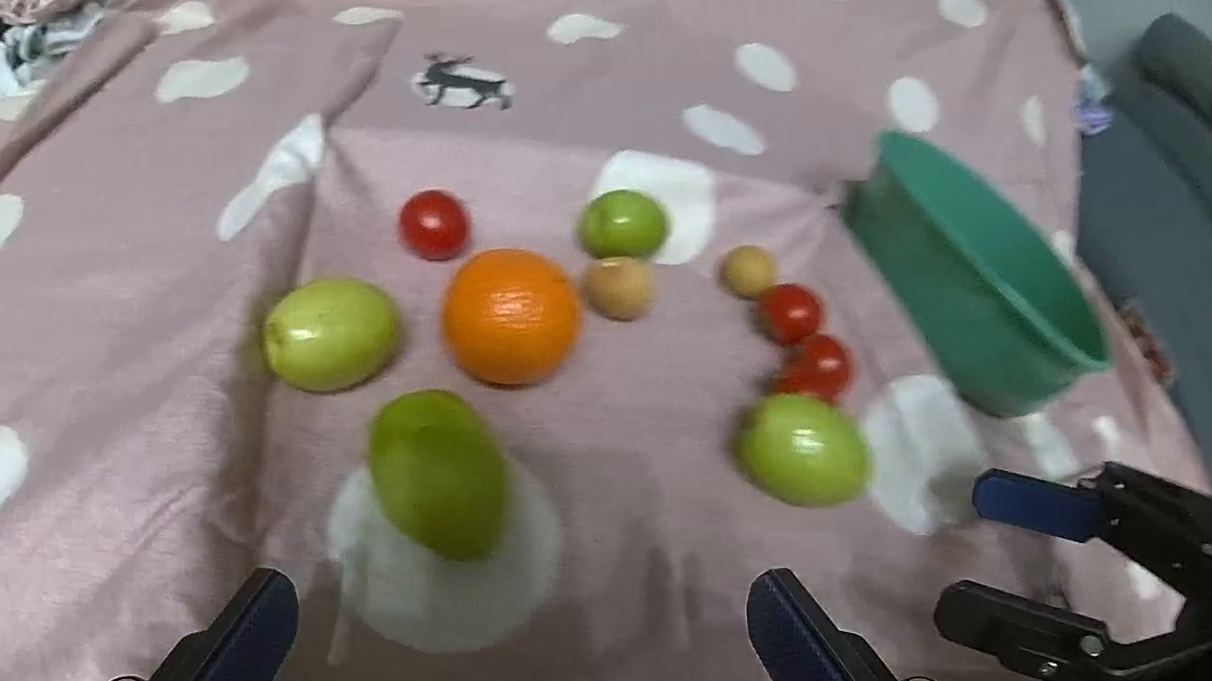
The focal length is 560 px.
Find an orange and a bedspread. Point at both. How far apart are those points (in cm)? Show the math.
Orange: pixel (510, 316), depth ≈ 17.0 cm
Bedspread: pixel (74, 355), depth ≈ 16.5 cm
Gap in the image plane ≈ 16.9 cm
Depth gap = 17.0 - 16.5 = 0.5 cm
Straight-line distance = √(gap in the image plane² + depth gap²) = √(16.9² + 0.5²) = 16.9 cm
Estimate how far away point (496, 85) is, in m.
0.34
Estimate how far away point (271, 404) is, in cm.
16.3
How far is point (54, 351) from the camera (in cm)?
16.3
